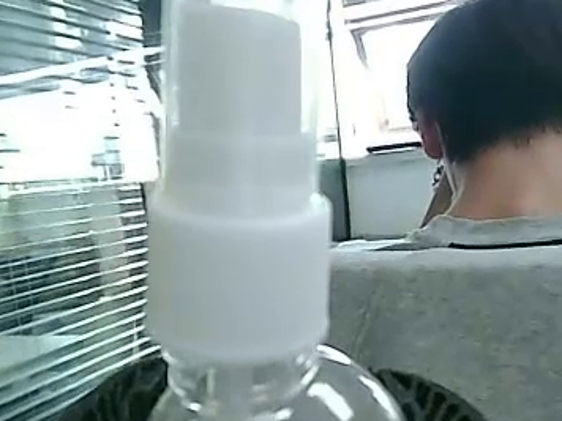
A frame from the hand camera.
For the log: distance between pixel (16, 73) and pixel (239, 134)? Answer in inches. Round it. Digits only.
47
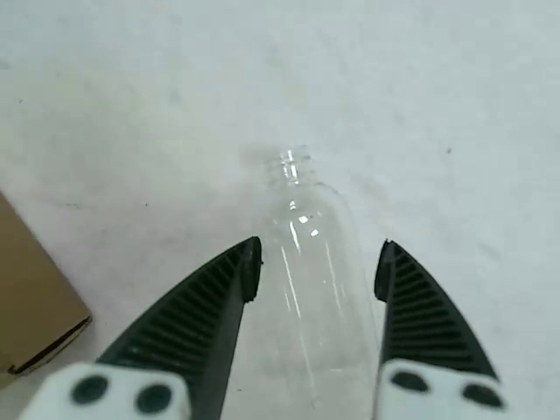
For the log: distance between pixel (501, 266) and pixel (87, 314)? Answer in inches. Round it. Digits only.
8
